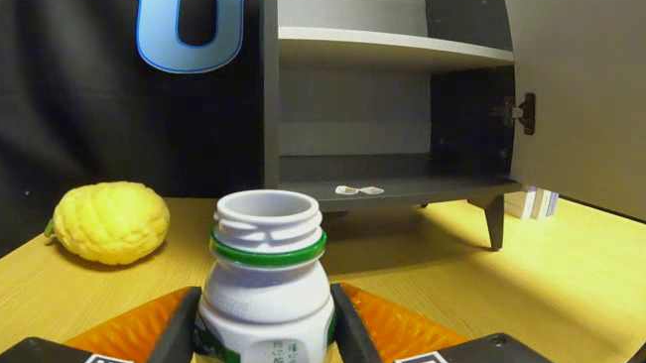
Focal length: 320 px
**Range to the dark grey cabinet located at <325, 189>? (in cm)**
37.8 cm from the camera.

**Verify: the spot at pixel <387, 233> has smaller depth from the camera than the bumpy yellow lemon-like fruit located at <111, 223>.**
No

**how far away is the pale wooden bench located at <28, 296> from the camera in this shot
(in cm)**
Around 24.1 cm.

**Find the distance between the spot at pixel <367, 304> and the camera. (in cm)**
About 12.6 cm.

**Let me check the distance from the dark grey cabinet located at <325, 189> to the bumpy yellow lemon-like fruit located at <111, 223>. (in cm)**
My estimate is 28.5 cm.

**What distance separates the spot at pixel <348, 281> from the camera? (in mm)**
Its depth is about 395 mm.

